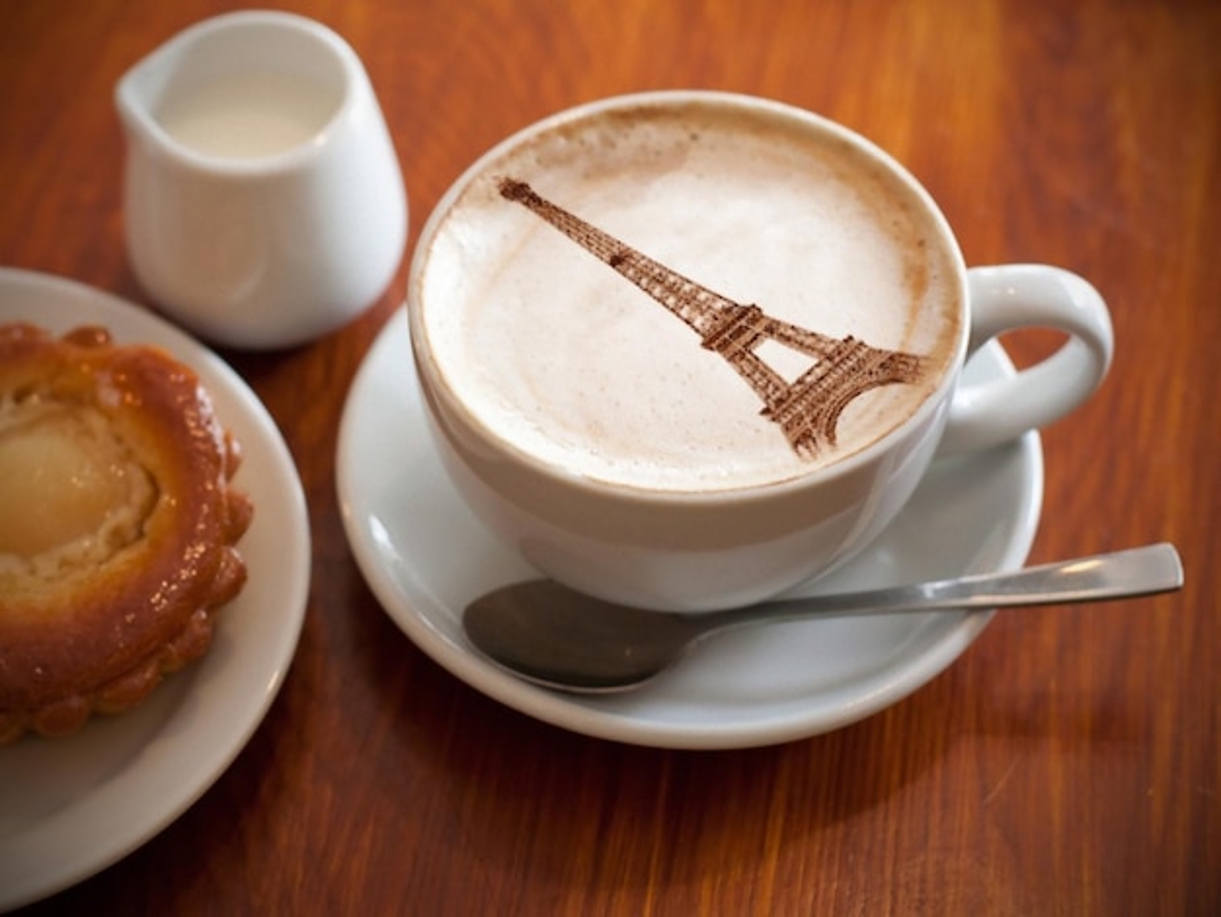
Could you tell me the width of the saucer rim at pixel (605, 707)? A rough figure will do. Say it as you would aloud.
Twelve centimetres
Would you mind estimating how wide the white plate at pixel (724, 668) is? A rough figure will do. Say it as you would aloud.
Thirteen centimetres
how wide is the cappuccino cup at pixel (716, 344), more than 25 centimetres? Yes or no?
No
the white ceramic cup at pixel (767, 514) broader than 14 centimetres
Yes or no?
No
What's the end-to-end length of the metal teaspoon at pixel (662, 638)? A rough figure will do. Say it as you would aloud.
Fourteen centimetres
